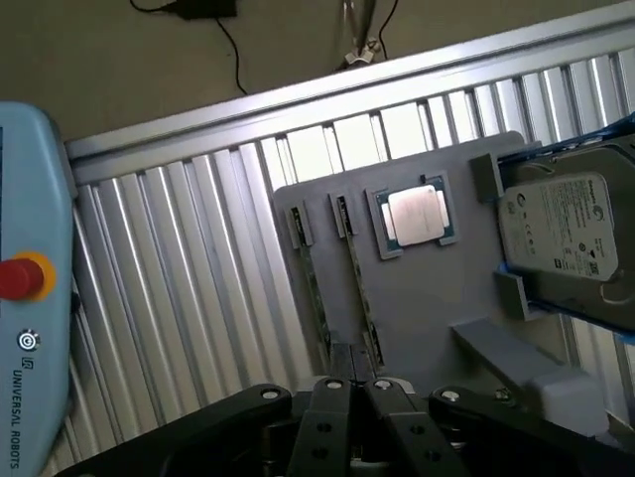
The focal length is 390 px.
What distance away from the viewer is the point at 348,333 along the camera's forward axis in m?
0.322

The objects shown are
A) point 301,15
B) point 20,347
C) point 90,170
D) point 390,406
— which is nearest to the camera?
point 390,406

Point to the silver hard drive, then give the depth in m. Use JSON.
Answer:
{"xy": [561, 228], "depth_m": 0.235}

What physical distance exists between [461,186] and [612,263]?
0.433 ft

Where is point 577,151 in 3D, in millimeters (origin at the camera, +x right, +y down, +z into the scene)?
(141, -49, 209)

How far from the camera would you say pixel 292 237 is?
0.976ft

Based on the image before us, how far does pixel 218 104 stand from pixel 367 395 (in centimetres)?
27.9

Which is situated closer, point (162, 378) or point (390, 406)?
point (390, 406)

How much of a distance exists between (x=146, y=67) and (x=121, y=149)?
0.990 metres

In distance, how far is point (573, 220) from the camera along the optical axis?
0.221 metres

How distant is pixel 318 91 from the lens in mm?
318

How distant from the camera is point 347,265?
1.049 ft

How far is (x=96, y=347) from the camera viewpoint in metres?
0.334

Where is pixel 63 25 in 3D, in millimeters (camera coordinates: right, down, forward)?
(-747, -644, 1142)

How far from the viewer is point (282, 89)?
1.042ft

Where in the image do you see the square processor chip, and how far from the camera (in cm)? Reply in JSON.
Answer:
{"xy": [419, 214], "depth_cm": 30.2}

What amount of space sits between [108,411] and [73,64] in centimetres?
118.6

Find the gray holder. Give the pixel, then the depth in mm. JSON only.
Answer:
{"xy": [437, 299], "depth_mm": 320}

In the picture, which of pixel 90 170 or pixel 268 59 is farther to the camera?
pixel 268 59

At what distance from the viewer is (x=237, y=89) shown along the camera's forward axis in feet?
3.742
